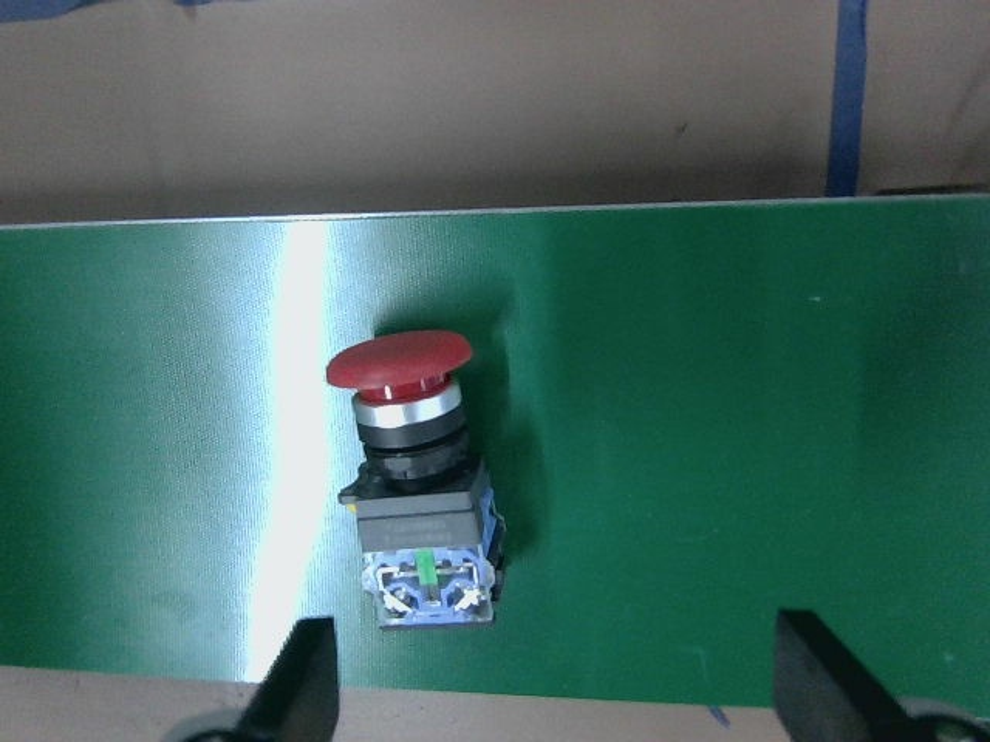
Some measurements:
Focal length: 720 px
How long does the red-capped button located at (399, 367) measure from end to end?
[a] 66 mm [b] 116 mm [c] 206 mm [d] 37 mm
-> d
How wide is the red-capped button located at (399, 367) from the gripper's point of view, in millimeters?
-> 18 mm.
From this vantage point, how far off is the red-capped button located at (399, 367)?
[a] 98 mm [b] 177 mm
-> b
